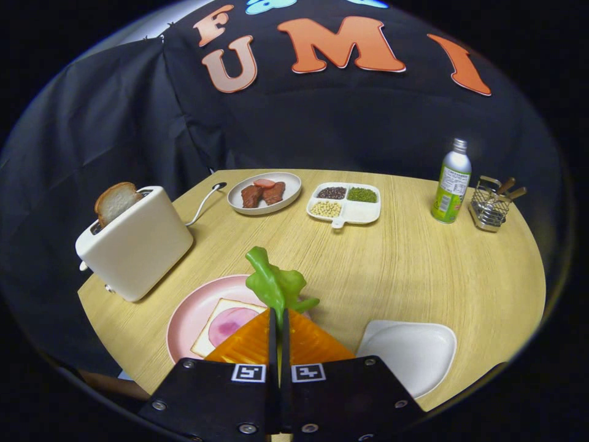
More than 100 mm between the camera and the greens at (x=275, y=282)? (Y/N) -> Y
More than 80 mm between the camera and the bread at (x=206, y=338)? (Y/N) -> Y
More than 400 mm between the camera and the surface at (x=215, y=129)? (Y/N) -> Y
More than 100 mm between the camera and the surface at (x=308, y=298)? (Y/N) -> Y
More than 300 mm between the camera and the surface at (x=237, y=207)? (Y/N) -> Y
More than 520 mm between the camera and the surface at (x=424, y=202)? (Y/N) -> N
